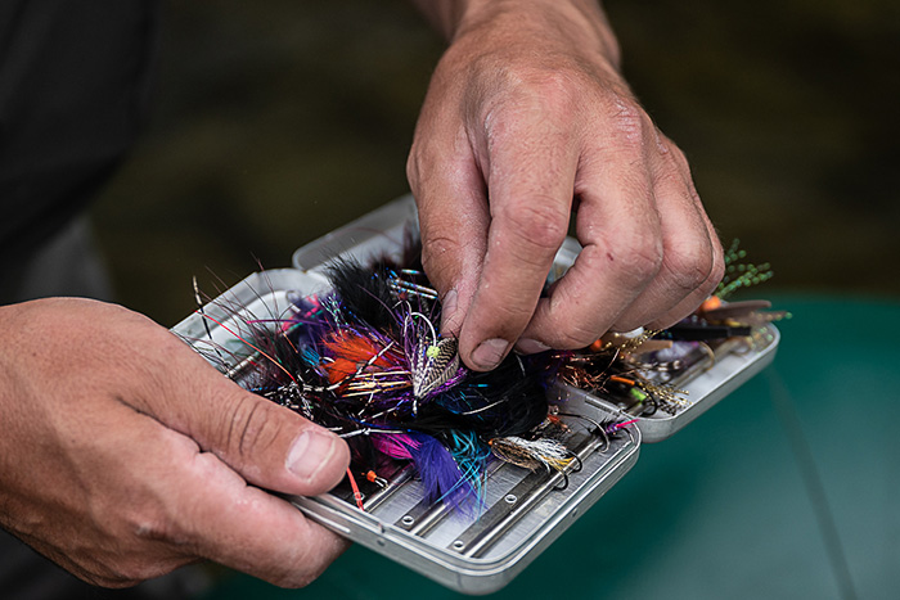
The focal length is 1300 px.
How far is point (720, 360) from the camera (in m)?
0.467
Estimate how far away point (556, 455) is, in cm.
40.9
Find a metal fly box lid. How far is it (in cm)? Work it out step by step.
Location: (508, 485)
Opposite edges: (194, 315), (601, 495)
Apparent size = sqrt((601 - 194)**2 + (495 - 315)**2) = 445 px
Real size ~ 13.8 cm
Distance from the camera = focal length * real size / apparent size = 1300 * 13.8 / 445 = 40.3 cm
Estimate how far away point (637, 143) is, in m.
0.425
